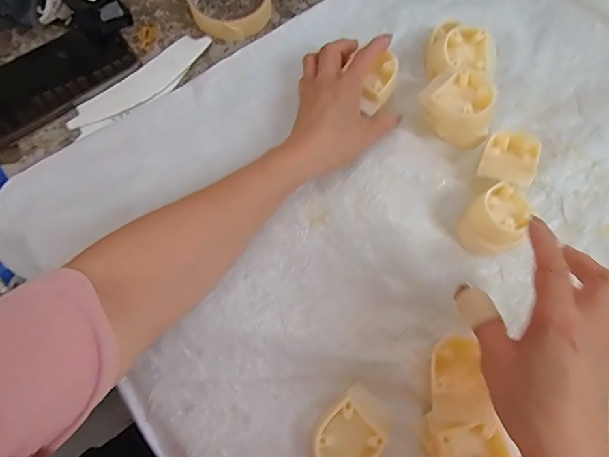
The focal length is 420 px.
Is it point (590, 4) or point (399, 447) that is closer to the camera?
point (399, 447)

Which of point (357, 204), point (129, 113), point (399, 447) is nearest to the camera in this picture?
point (399, 447)

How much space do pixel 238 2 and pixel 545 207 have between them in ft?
1.264

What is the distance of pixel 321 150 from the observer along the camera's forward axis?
0.354m

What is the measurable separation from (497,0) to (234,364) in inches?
18.10

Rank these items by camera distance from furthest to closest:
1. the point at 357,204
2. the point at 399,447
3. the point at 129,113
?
1. the point at 129,113
2. the point at 357,204
3. the point at 399,447

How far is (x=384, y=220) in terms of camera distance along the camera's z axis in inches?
14.72

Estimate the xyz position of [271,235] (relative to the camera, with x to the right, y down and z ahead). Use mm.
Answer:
(-29, 6, 381)

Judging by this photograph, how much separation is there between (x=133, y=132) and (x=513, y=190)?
353mm

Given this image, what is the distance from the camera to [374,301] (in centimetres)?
35.7

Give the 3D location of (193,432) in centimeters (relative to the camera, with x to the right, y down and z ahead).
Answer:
(-8.5, 15.8, 33.8)

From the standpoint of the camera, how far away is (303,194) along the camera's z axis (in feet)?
1.280

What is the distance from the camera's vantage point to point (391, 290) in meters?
0.360

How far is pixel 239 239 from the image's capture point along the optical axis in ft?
1.085

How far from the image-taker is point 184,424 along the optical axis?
0.341m

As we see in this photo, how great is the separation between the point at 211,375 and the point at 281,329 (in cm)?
6.6

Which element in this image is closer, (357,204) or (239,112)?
(357,204)

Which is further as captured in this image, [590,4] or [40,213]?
[590,4]

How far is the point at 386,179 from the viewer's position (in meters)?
0.384

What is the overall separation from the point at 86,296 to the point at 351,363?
19.8 centimetres

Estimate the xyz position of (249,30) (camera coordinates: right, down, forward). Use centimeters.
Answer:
(-5.8, -20.9, 44.1)

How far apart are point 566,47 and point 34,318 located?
20.57 inches

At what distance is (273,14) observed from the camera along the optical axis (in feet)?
1.495
